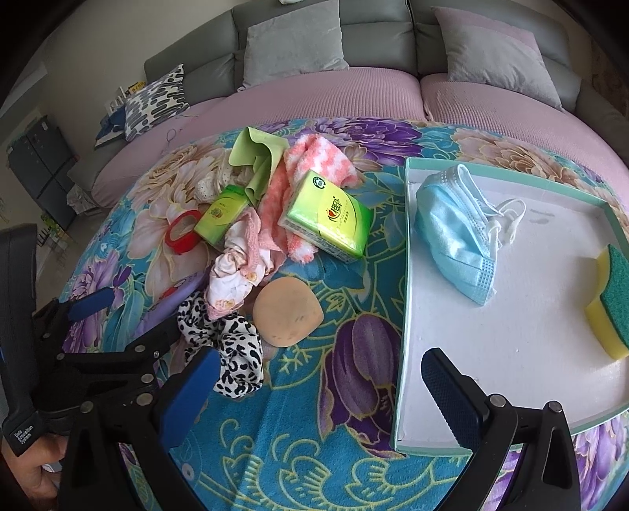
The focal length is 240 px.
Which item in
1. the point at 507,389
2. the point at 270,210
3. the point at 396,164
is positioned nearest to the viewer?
the point at 507,389

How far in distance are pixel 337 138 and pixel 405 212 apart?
0.168m

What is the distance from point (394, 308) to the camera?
16.3 centimetres

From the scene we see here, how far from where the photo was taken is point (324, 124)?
0.330 metres

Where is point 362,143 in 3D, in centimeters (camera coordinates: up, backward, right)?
(17.5, -27.6, 5.6)

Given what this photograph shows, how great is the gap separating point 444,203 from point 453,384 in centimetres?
12.1

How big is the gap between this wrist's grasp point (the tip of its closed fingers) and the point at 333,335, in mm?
36

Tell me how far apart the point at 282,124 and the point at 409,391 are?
43.3 centimetres

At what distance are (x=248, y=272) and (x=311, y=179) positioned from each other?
8.1 cm

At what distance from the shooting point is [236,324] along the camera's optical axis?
154mm

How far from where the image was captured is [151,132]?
735 mm

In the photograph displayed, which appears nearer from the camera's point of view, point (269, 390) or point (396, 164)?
point (269, 390)

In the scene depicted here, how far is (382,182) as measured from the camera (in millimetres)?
230

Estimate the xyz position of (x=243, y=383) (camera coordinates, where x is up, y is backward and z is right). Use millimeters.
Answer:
(-67, -138, -47)

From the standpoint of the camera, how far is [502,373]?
0.117 m

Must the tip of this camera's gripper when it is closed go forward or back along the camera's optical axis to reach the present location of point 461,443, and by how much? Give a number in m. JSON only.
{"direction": "back", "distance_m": 0.067}

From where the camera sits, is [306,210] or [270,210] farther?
[270,210]

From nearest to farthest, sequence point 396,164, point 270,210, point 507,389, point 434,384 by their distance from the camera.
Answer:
point 434,384 → point 507,389 → point 270,210 → point 396,164

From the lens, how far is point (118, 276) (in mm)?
252

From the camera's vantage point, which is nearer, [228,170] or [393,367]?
[393,367]

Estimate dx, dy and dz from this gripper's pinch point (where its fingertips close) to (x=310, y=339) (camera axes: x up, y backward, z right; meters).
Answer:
(-0.007, -0.037, -0.007)

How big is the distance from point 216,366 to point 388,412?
0.346 ft

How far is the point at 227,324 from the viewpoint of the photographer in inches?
5.96

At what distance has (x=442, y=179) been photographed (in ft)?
0.444

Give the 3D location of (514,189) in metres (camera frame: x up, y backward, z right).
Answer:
(0.091, -0.176, 0.201)

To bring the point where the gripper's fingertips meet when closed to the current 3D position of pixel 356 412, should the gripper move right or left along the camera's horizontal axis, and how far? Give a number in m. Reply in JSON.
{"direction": "right", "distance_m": 0.022}

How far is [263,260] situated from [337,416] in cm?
11.9
